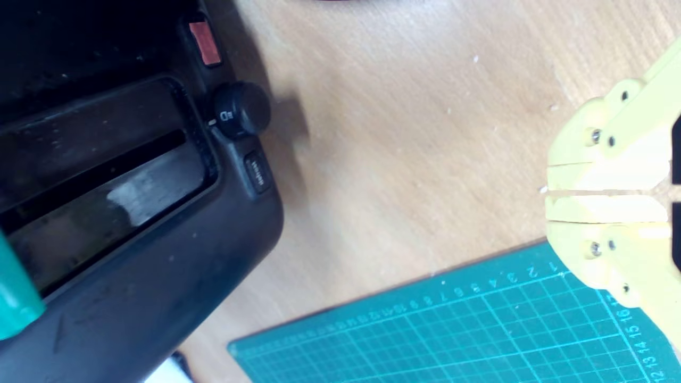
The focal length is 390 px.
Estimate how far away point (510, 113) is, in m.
0.22
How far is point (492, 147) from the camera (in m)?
0.23
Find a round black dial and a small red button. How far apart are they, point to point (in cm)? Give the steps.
Round black dial: pixel (240, 109), depth ≈ 22.7 cm
Small red button: pixel (205, 43), depth ≈ 22.7 cm
Offset in the image plane ≈ 4.2 cm
Depth offset = 22.7 − 22.7 = 0.0 cm
Total distance = √(offset in the image plane² + depth offset²) = √(4.2² + 0.0²) = 4.2 cm
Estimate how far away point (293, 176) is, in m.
0.31
